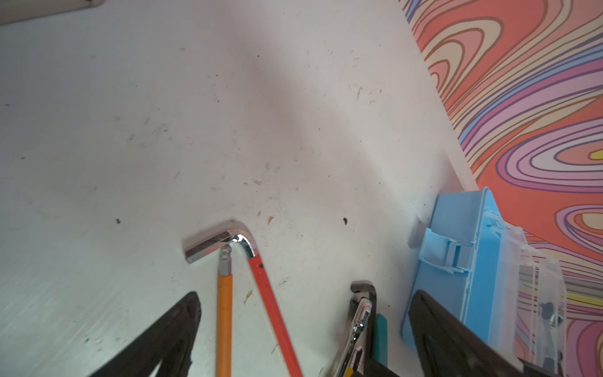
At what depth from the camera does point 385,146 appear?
0.314 m

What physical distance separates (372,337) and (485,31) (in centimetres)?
49.2

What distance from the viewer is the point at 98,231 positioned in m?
0.133

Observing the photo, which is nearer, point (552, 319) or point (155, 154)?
point (155, 154)

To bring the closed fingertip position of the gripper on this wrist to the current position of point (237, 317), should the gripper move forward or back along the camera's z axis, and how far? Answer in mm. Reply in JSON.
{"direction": "forward", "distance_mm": 83}

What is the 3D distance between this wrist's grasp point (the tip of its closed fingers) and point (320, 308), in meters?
0.153

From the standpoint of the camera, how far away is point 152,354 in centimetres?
7.0

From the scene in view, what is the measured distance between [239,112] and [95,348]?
0.180 m

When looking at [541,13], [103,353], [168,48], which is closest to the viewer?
[103,353]

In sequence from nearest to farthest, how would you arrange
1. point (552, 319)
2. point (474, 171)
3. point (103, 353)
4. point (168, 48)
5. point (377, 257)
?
point (103, 353), point (168, 48), point (377, 257), point (552, 319), point (474, 171)

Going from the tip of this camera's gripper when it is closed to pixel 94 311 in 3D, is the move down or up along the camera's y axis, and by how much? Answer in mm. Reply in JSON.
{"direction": "down", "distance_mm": 22}

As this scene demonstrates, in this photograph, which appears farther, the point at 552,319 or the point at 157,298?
the point at 552,319

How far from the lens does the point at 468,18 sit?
1.186 feet

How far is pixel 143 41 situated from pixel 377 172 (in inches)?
10.88

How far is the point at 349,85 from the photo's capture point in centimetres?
27.6

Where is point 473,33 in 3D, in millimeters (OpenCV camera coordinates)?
(299, -250, 371)

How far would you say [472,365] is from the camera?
0.193ft

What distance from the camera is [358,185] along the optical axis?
27.4cm

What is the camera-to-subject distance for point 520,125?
1.418 feet

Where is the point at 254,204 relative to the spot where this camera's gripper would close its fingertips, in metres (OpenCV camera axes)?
(-0.044, -0.034, 0.098)

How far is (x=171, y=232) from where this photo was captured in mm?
154

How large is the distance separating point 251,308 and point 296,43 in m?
0.253

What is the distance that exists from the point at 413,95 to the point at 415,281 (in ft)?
0.965

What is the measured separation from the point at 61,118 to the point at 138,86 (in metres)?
0.046

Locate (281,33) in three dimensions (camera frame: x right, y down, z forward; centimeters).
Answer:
(-2.3, -14.8, 22.0)

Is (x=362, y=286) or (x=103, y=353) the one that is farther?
(x=362, y=286)

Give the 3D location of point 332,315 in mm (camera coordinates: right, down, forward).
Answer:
(32, 137, 236)
